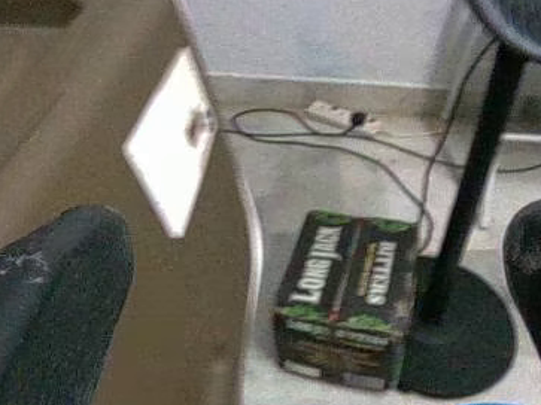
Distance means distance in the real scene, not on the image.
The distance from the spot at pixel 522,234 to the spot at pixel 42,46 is 24.5 cm.
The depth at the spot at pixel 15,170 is 19.8 cm.
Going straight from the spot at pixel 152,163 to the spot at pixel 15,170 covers 7.3 cm.
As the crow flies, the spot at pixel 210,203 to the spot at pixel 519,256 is 23.8 cm.
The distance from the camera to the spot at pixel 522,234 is 9.8 cm.
